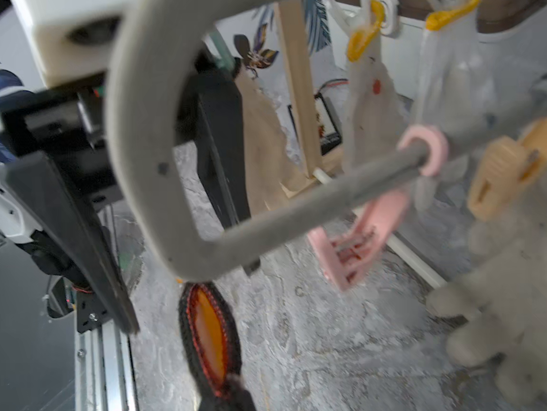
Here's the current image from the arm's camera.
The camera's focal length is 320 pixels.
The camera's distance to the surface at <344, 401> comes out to 33.3 centimeters.
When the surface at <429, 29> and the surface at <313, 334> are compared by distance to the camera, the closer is the surface at <429, 29>.
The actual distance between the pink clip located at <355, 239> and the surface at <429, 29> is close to 20.3 centimeters.
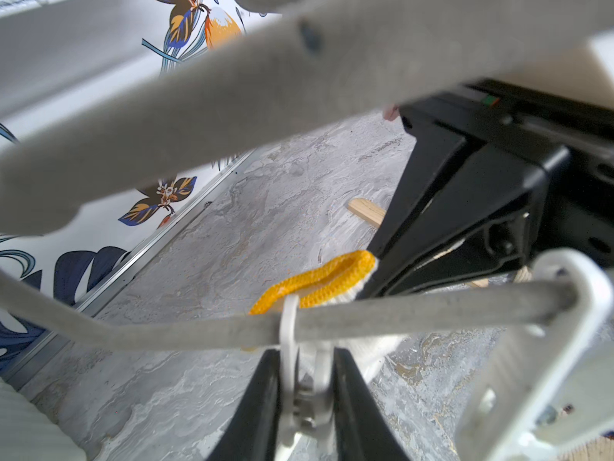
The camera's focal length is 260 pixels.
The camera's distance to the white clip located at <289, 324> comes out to 8.2 centimeters.
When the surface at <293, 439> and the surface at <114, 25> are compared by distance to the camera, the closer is the surface at <293, 439>.
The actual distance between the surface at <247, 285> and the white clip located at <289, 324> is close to 29.8 centimeters.
